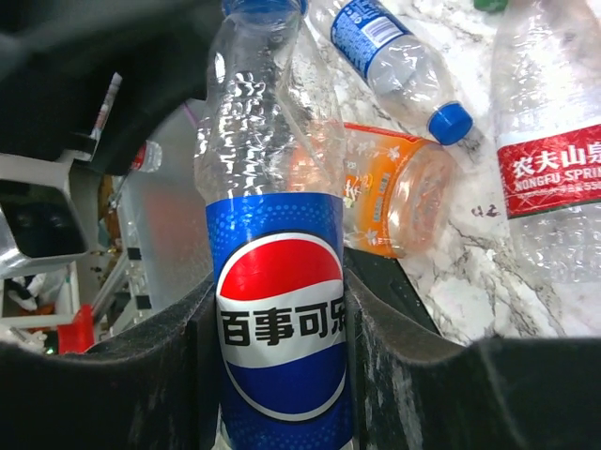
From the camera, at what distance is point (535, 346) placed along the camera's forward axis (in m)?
0.033

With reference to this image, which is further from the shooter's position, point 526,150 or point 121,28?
point 526,150

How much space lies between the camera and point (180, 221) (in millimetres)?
666

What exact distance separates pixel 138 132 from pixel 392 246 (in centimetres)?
19.4

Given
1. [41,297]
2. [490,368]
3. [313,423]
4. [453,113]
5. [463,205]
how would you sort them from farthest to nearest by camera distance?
[41,297], [463,205], [453,113], [313,423], [490,368]

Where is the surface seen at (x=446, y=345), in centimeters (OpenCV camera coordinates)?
(2.8, 2.3, 7.0)

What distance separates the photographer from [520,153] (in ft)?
0.774

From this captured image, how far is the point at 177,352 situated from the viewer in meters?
0.079

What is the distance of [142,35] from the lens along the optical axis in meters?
0.130

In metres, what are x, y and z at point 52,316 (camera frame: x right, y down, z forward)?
(-1.215, 0.429, 1.758)

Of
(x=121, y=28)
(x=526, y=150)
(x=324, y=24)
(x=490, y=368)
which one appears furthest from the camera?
(x=324, y=24)

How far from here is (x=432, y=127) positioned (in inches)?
11.47

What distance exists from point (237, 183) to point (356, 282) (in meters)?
0.050

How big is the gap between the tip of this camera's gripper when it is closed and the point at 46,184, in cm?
13.6

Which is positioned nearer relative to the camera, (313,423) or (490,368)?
(490,368)

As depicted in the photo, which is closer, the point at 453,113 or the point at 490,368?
the point at 490,368

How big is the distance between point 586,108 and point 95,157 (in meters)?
0.280

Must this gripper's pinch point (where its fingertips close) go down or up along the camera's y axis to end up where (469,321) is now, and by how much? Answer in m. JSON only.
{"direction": "down", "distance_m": 0.057}

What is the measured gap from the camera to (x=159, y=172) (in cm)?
75.4

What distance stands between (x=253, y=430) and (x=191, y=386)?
0.028 meters

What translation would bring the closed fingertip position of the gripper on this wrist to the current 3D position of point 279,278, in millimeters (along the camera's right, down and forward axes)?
(-1, -5, -47)

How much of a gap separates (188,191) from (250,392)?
59.7 cm

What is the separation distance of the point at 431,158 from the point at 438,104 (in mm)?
49

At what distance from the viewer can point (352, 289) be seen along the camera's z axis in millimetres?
115

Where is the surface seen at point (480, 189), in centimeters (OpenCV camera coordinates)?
(14.5, -3.1, 30.1)

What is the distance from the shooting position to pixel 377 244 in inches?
11.48

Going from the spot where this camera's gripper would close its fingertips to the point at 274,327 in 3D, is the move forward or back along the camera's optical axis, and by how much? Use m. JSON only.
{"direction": "back", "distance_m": 0.048}
